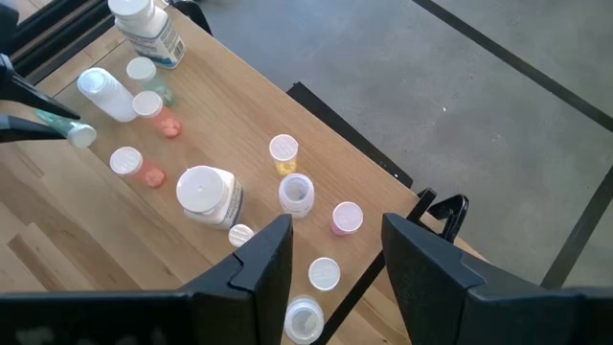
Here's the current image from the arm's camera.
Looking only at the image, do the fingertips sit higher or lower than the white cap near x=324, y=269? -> The fingertips are higher in the image.
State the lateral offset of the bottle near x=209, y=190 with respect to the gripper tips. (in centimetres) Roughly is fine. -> Just about 10 cm left.
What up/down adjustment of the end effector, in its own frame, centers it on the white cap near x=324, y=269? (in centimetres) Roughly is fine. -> Shift 14 cm down.
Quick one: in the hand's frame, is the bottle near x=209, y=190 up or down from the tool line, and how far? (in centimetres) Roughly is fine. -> Move 5 cm down.
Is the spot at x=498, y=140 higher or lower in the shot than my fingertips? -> The spot at x=498, y=140 is higher in the shot.
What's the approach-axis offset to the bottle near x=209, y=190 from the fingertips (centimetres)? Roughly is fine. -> The bottle near x=209, y=190: 14 cm.
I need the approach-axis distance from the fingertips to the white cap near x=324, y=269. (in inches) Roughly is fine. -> It's 6 in.
